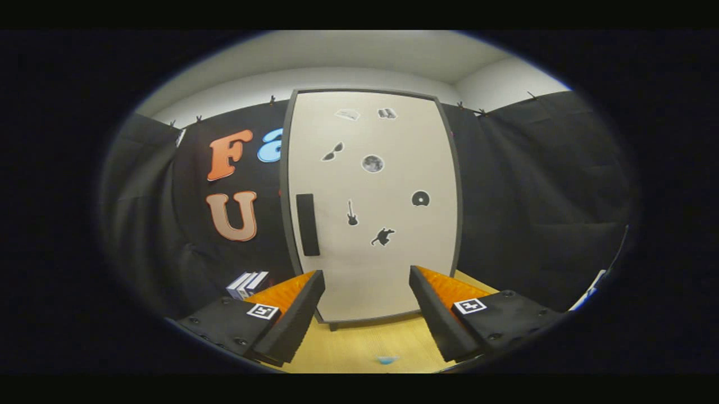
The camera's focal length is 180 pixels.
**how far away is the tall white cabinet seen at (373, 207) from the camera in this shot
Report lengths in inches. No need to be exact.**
14 inches

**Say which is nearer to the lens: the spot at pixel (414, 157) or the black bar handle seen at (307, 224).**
The black bar handle seen at (307, 224)

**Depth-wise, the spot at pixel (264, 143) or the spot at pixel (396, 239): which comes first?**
The spot at pixel (396, 239)

